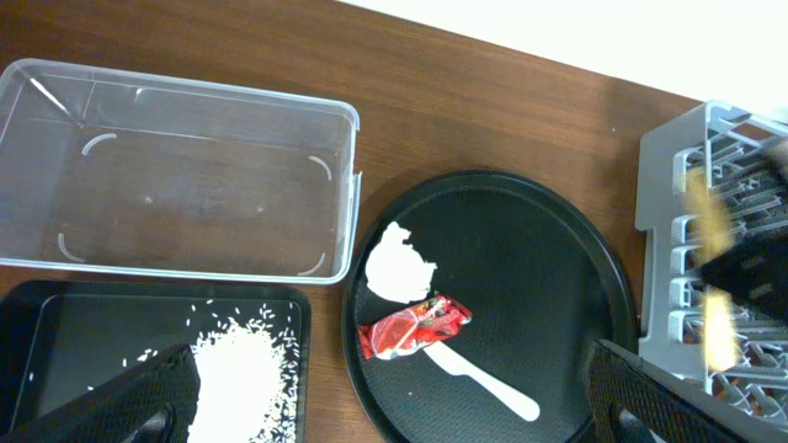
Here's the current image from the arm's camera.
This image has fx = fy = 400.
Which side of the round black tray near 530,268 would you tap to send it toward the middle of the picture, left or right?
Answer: right
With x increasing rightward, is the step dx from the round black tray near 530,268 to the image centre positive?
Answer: no
